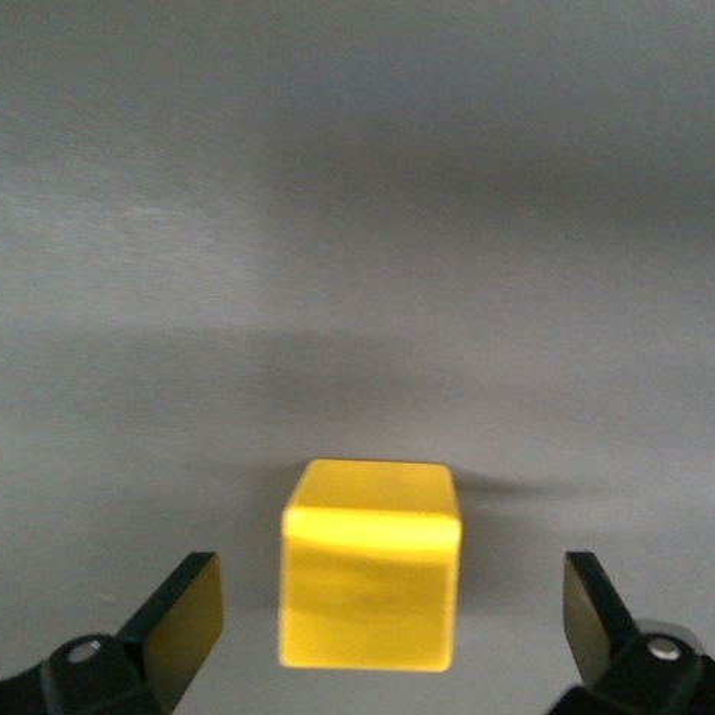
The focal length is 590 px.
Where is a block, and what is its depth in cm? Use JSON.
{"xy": [368, 564], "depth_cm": 16.3}
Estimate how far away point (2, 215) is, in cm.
19.6
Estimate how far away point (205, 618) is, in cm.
14.1
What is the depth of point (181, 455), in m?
0.209
